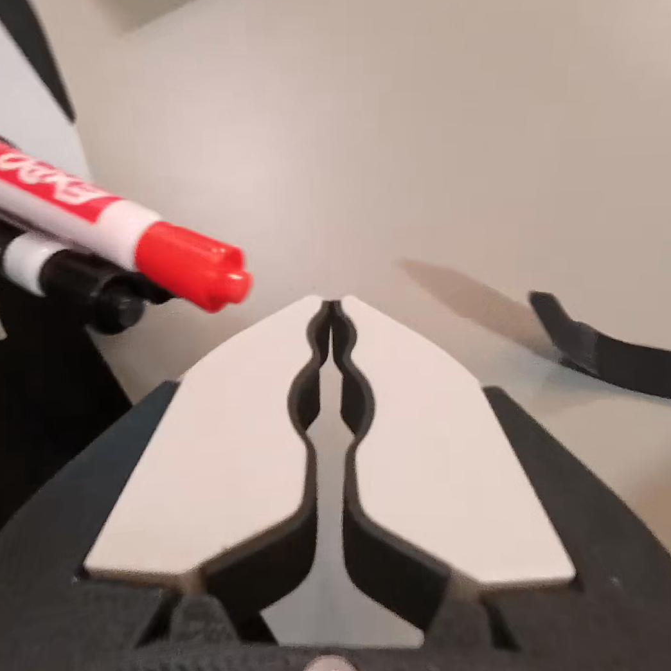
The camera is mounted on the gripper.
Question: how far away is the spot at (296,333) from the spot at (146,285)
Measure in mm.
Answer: 54 mm

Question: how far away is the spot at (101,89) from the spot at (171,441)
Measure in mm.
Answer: 240 mm

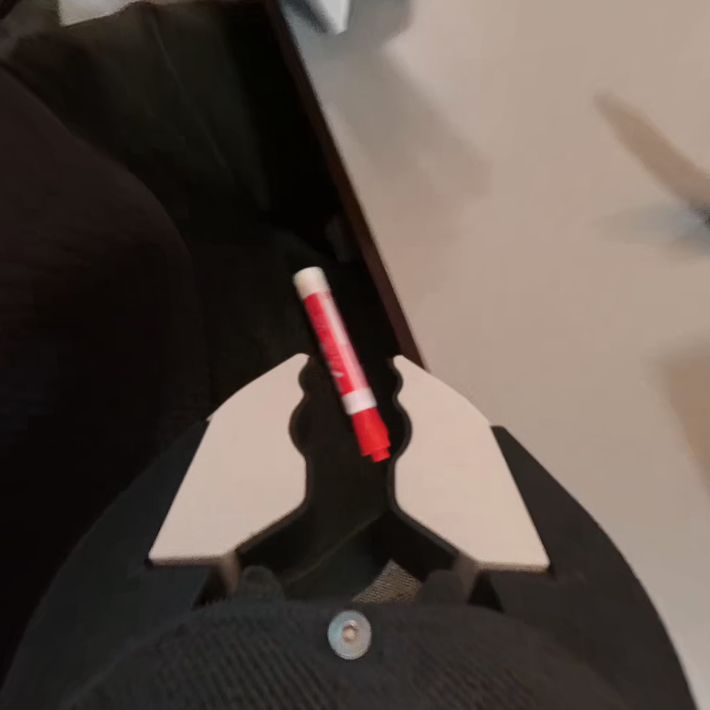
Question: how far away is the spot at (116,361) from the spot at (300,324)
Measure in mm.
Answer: 104 mm

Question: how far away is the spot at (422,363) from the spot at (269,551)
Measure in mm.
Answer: 110 mm

